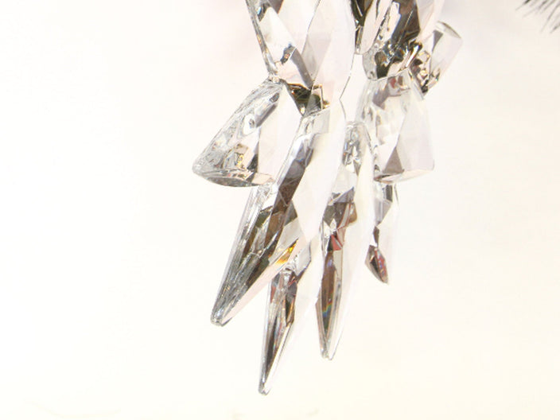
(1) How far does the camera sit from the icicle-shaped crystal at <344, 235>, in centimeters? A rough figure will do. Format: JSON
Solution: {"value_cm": 28}
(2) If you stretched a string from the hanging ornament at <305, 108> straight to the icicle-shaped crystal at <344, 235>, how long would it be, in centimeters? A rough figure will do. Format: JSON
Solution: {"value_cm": 4}
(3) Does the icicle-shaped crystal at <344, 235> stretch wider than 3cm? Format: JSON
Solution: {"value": false}
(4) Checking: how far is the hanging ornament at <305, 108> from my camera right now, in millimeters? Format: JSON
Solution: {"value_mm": 254}
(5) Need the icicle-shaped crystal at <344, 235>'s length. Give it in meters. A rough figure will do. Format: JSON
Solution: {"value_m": 0.06}
